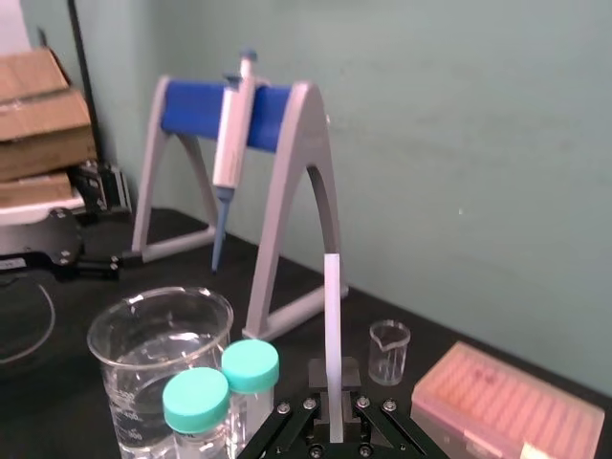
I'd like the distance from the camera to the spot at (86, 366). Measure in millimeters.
382 mm.

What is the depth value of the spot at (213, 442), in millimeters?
201 mm.

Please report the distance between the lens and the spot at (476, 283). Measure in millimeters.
695 mm.

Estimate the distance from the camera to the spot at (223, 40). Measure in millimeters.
970 mm.

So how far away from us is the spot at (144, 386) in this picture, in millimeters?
226 mm.

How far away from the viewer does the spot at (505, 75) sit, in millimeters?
569 mm.

